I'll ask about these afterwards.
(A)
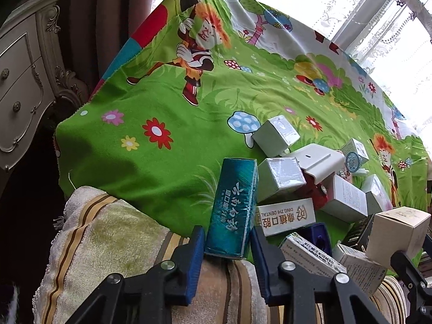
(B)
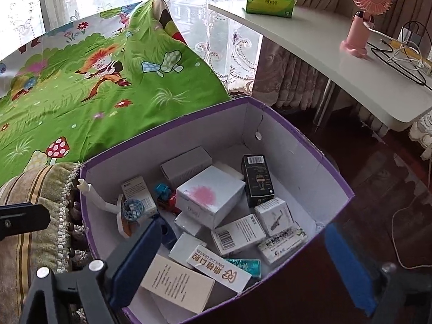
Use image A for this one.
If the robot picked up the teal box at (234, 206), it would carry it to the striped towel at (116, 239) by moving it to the left in the frame.
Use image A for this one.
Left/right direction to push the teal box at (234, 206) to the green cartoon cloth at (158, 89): left.
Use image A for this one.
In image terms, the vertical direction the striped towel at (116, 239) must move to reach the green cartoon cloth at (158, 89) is up.
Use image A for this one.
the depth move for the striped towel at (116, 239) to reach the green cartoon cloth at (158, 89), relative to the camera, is farther
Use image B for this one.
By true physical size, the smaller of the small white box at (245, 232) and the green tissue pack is the small white box.
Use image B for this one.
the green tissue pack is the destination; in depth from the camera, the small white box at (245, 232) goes farther
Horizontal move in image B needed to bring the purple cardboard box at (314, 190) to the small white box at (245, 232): left.
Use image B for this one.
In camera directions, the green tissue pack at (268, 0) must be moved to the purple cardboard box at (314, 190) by 1.7 in right, 18.7 in down and 5.3 in back.
